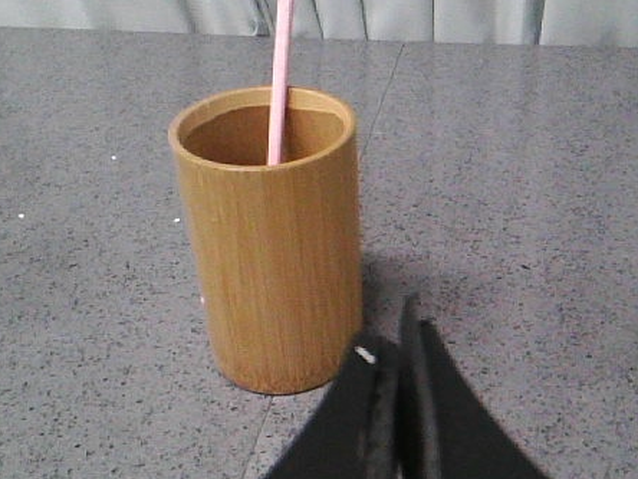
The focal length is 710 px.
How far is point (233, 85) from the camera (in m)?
0.659
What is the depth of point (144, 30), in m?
0.788
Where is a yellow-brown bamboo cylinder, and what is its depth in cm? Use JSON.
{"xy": [267, 240], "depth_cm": 29.5}
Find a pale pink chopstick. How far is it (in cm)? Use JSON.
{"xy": [283, 25], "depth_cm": 32.4}
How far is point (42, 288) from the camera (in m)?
0.423
